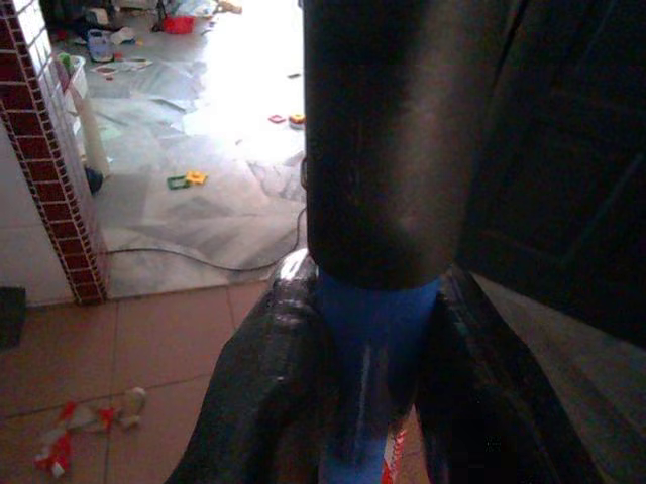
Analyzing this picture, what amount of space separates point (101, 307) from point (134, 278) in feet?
0.36

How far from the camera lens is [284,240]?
1252 millimetres

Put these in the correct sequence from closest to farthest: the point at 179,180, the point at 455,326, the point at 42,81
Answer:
the point at 455,326
the point at 42,81
the point at 179,180

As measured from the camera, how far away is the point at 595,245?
3.389ft

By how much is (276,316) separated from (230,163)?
152.9 centimetres

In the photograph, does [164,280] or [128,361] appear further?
[164,280]

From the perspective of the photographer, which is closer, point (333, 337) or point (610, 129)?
point (333, 337)

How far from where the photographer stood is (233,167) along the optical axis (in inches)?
59.58

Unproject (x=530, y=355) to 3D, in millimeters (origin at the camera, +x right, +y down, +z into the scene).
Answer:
(34, 19, 66)

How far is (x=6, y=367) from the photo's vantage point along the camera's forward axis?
0.86 m

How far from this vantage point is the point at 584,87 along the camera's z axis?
89.8cm

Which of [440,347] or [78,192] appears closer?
[440,347]

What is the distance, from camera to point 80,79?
3.755 ft

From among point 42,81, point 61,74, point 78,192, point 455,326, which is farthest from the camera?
point 61,74

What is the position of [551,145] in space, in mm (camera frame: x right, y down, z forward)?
(546, -217, 975)

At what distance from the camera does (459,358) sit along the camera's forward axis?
0.208 ft

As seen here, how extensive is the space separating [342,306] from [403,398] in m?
0.03

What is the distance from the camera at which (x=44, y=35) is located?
765mm

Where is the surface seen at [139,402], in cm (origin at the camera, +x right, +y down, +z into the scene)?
(-37.9, 34.4, 83.4)

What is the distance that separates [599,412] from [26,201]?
4.315 ft

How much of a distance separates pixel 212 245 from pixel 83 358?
440 millimetres

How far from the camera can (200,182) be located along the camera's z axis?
1420mm
